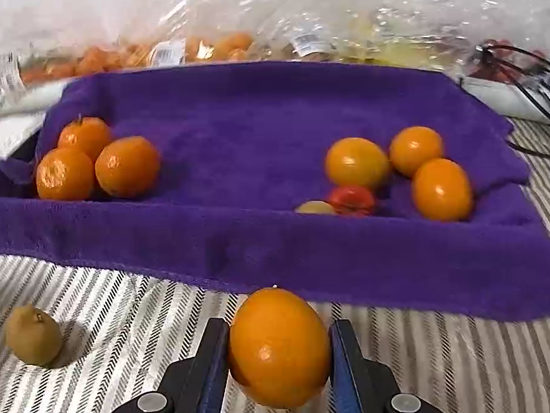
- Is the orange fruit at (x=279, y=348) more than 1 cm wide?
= yes
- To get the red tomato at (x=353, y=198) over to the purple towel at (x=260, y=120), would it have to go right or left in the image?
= left
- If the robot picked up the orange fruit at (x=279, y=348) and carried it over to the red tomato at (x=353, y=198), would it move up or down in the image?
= up
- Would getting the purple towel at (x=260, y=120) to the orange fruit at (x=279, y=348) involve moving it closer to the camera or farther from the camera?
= closer
